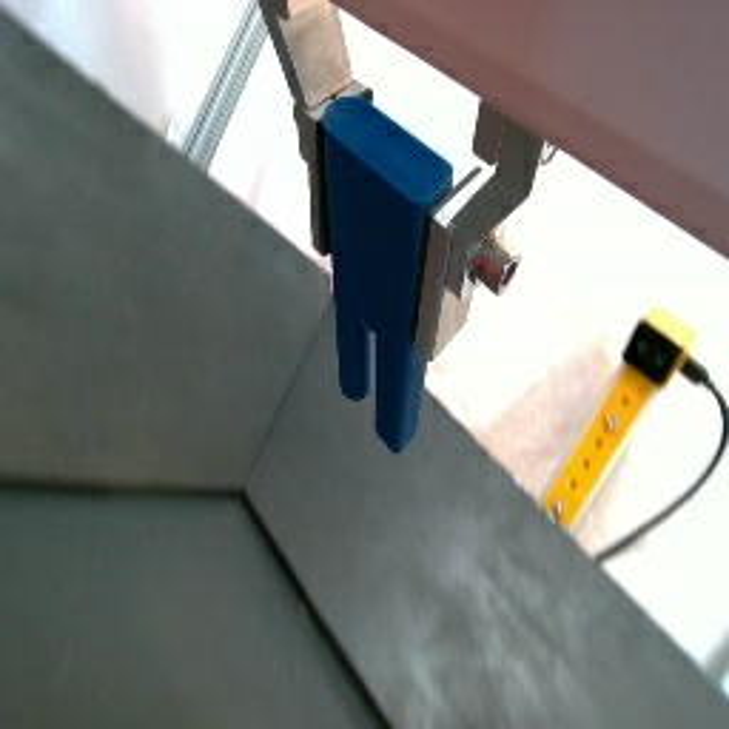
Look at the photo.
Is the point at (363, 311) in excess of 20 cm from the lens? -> no
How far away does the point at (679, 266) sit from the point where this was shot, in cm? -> approximately 45.0 cm
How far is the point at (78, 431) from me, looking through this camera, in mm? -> approximately 275 mm
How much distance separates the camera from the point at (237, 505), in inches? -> approximately 15.3 in
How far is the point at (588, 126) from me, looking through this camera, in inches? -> approximately 2.6 in
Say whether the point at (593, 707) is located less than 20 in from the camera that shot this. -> yes
